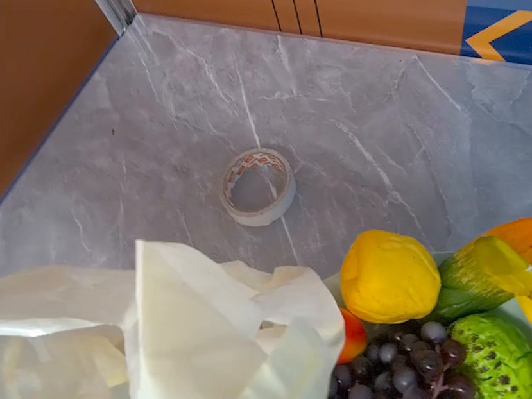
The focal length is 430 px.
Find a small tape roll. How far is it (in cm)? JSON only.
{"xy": [258, 159], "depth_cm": 55.9}
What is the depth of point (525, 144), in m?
0.476
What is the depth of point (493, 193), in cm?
46.2
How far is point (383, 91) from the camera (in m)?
0.566
